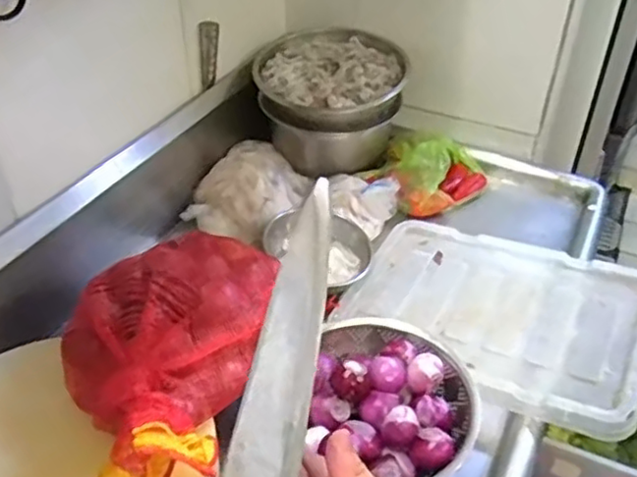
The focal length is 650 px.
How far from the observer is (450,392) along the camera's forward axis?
0.800 metres

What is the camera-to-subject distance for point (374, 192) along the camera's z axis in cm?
110.3

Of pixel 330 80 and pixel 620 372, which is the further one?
pixel 330 80

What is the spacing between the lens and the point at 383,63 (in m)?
1.196

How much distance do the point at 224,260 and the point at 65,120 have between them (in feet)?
1.024

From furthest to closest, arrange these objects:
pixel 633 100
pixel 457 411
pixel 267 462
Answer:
pixel 633 100 > pixel 457 411 > pixel 267 462

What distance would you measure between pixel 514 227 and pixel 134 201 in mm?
662

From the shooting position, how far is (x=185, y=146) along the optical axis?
3.815 ft

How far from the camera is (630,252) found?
7.288ft

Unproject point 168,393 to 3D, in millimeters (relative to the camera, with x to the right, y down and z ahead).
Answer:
(-163, 168, 706)

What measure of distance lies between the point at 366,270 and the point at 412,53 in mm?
476

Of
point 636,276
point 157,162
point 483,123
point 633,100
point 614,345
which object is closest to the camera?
point 614,345

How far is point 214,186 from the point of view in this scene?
1.102 metres

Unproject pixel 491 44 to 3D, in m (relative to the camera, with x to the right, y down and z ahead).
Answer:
(0.313, -0.352, 1.181)

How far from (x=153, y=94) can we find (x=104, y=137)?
0.114 meters

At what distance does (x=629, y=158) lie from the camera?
261.2cm

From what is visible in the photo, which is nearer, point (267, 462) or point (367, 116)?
point (267, 462)

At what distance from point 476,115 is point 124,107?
65.2cm

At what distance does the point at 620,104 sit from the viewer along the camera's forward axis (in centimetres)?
187.3

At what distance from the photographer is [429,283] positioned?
1.008 meters

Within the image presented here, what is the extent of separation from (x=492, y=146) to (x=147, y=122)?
2.137 ft

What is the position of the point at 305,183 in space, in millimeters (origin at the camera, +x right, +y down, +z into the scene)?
(-24, -101, 1186)

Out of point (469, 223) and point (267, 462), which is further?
point (469, 223)
